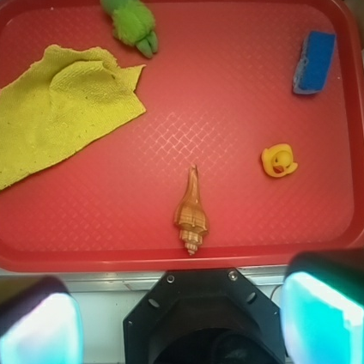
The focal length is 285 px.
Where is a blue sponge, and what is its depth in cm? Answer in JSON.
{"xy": [314, 61], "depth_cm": 29.1}
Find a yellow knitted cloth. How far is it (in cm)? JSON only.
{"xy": [43, 116], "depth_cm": 30.2}
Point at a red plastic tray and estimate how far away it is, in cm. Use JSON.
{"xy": [265, 96], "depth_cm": 31.4}
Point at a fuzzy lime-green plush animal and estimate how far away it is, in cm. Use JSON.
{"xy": [129, 16], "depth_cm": 28.9}
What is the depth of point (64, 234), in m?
0.298
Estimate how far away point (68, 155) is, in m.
0.301
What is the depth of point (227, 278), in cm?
28.5
